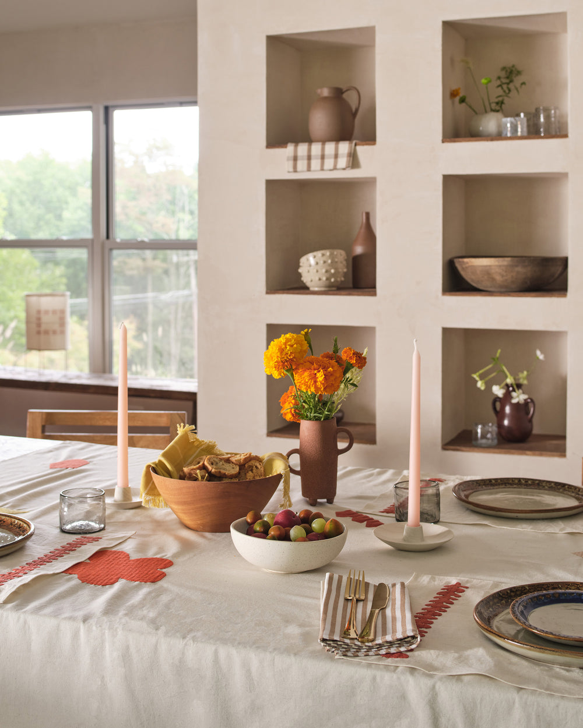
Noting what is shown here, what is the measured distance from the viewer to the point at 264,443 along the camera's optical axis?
9.96 ft

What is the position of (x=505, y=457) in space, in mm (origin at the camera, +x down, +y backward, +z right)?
(327, -2740, 747)

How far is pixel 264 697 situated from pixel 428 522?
1.86 feet

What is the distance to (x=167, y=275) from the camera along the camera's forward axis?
13.4 feet

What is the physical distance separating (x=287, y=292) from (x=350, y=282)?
14.6 inches

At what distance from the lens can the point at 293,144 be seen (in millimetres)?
2887

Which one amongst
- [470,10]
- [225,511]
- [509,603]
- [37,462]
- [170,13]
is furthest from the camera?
[170,13]

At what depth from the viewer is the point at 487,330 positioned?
3.09 meters

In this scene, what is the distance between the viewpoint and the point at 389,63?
2.77 m

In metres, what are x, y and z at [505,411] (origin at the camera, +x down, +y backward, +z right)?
(0.17, -2.81, 0.77)

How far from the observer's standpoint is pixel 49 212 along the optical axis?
4270 mm

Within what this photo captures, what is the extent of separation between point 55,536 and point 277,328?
1.86 meters

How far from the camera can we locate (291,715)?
0.91 meters

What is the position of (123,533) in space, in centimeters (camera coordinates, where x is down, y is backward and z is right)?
(30, -137, -29)

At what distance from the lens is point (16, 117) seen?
4293 mm

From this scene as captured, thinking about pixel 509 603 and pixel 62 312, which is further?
pixel 62 312

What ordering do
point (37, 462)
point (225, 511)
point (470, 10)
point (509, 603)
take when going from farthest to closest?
point (470, 10) → point (37, 462) → point (225, 511) → point (509, 603)

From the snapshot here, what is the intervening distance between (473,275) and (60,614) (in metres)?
2.06

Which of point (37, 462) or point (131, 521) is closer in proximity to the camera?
point (131, 521)

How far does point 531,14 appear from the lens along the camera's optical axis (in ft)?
8.55

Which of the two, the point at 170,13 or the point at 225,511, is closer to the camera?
the point at 225,511

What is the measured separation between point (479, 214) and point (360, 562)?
2.13 m

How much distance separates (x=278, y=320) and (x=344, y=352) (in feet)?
4.86
